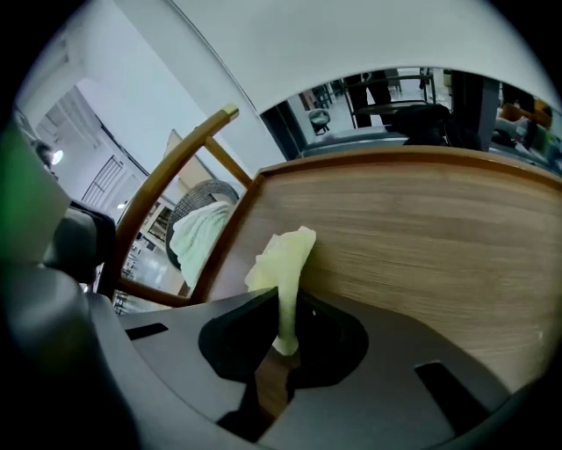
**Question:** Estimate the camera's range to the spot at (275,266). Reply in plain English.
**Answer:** Its depth is about 12.6cm.

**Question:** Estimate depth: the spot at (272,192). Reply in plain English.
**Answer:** Maybe 19.9cm.

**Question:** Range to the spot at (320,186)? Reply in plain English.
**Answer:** 15.5cm, roughly.

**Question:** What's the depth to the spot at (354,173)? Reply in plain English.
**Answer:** The camera is 13.8cm from the spot at (354,173).

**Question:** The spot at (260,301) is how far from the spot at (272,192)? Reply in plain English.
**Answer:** About 15.5cm apart.

